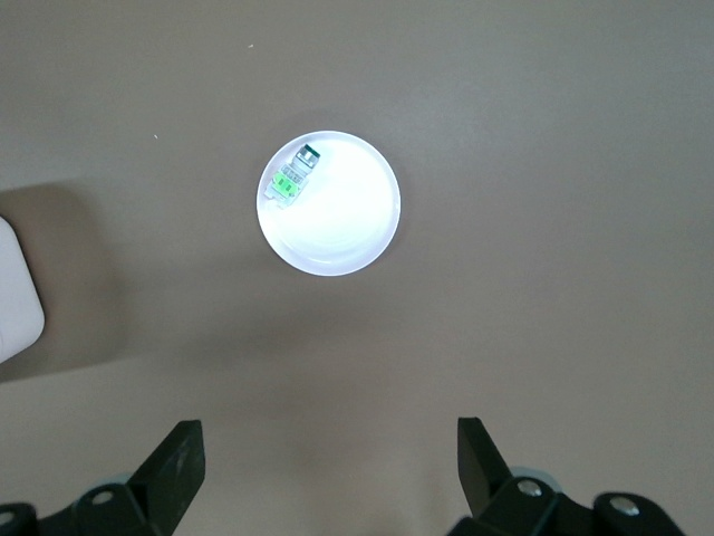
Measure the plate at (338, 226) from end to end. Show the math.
True span ~ 18.5 cm
Endpoints: (328, 131), (328, 275)
Span in the image = 275 - 131 = 144 px
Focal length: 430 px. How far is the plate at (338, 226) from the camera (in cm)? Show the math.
Depth = focal length * true span / span in the image = 430 * 18.5 / 144 = 55.2 cm
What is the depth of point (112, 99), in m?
0.546
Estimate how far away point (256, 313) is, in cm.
60.2
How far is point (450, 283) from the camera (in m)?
0.591
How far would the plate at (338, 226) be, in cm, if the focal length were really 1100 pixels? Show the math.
Depth = focal length * true span / span in the image = 1100 * 18.5 / 144 = 141.3 cm
